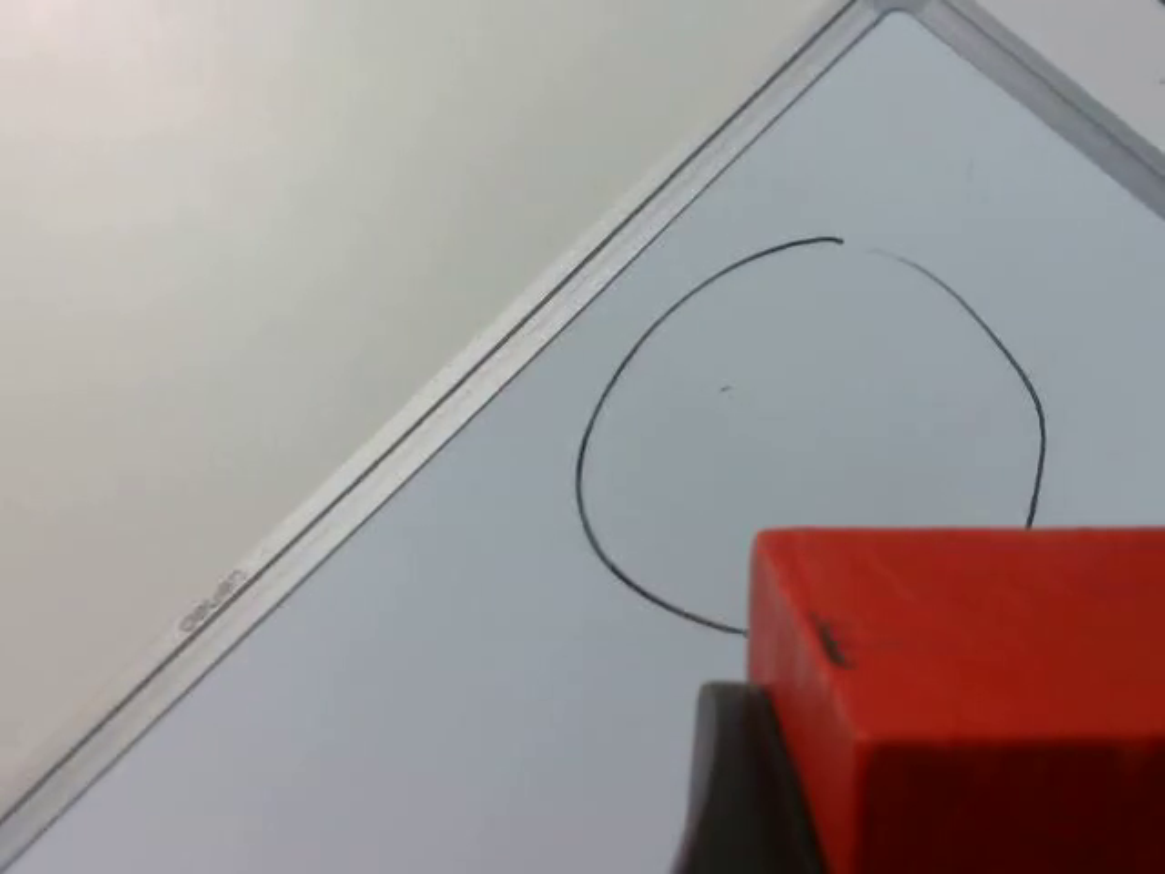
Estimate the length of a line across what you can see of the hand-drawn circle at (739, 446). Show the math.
Real size ≈ 14.0 cm
Endpoints: (577, 508), (1005, 346)
Size in the image = √((1005 − 577)² + (508 − 346)²) = 458 px
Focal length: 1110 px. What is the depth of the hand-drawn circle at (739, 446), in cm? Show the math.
Depth = focal length × real size ÷ size in the image = 1110 × 14.0 ÷ 458 = 33.9 cm
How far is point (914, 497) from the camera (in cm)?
32.9
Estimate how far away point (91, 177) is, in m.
0.37
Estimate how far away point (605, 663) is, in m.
0.32
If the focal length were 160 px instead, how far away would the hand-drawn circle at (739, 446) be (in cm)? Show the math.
Depth = focal length × real size ÷ size in the image = 160 × 14.0 ÷ 458 = 4.9 cm
